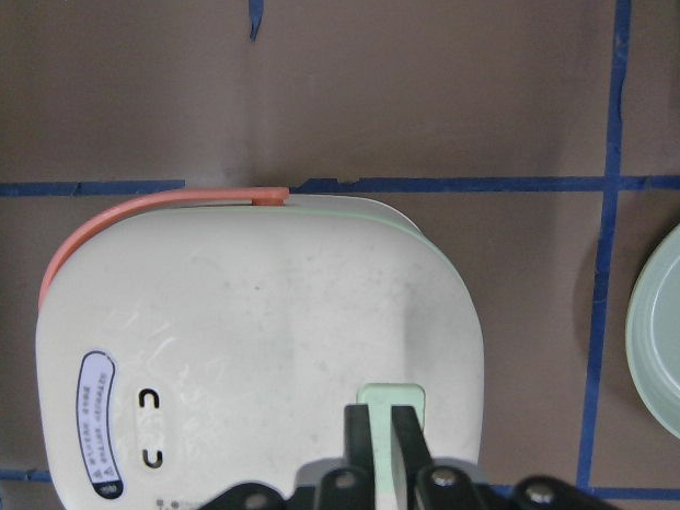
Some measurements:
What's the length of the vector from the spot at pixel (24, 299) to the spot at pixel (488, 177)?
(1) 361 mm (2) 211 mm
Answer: (1) 361 mm
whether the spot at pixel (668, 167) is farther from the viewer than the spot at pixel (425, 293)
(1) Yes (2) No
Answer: (1) Yes
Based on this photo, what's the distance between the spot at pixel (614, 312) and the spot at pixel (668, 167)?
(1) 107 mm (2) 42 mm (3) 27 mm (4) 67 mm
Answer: (1) 107 mm
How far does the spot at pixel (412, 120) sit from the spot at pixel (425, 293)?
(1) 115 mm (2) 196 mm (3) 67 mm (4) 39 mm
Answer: (2) 196 mm
